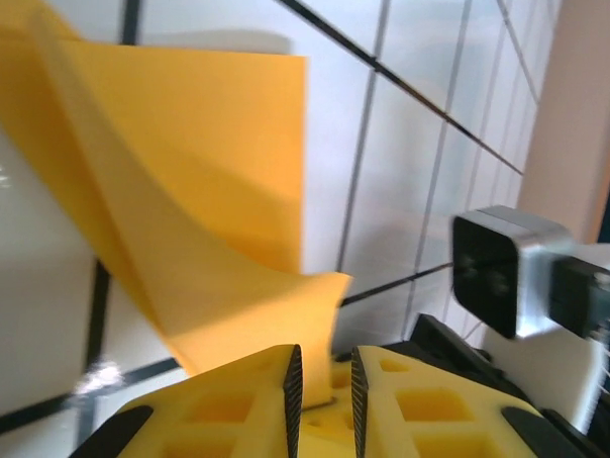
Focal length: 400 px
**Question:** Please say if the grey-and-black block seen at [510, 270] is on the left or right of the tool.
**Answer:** right

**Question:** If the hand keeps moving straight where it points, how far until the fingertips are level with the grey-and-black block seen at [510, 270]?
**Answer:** 0.047m

